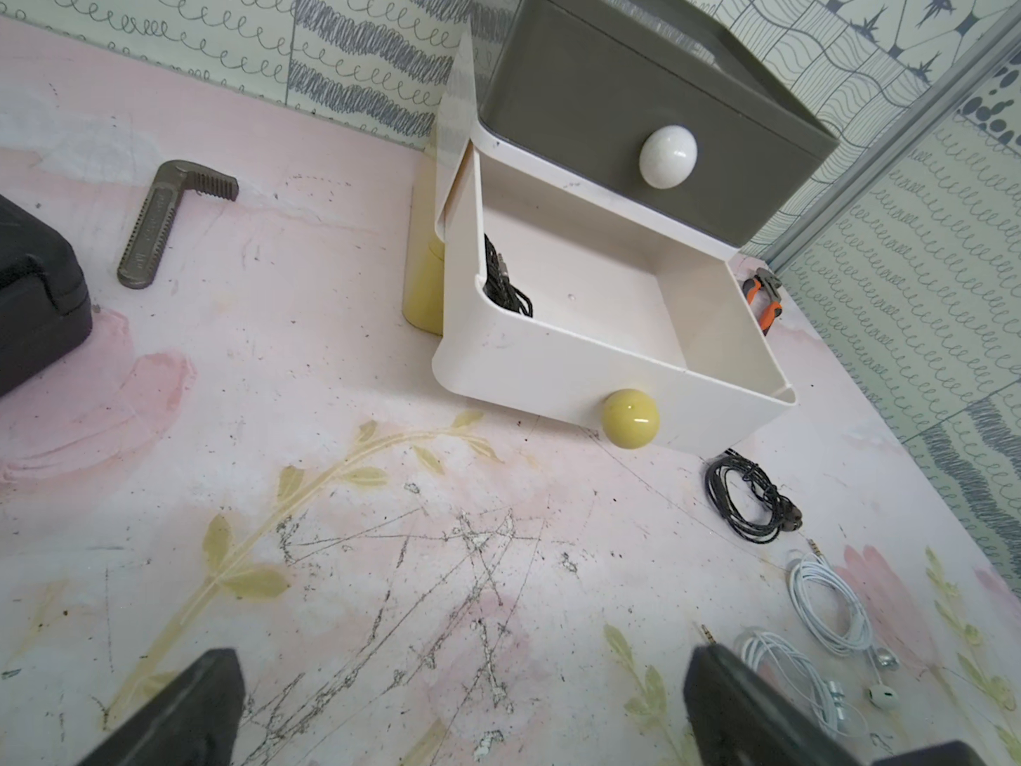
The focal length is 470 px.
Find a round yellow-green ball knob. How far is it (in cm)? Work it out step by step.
Pixel: (630, 419)
Endpoints: (602, 418), (659, 418)
Span in pixels = 659 - 602 = 57 px
Physical span ≈ 2.7 cm
Depth = focal length · physical span / span in pixels = 470 · 2.7 / 57 = 22.3 cm
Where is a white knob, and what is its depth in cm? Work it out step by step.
Pixel: (667, 158)
Endpoints: (640, 157), (696, 157)
Span in pixels = 696 - 640 = 56 px
Physical span ≈ 2.8 cm
Depth = focal length · physical span / span in pixels = 470 · 2.8 / 56 = 23.5 cm
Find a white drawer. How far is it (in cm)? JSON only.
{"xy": [644, 319], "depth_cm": 35.1}
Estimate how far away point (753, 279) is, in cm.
66.0
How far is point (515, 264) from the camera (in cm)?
32.0
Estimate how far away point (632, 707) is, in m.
0.270
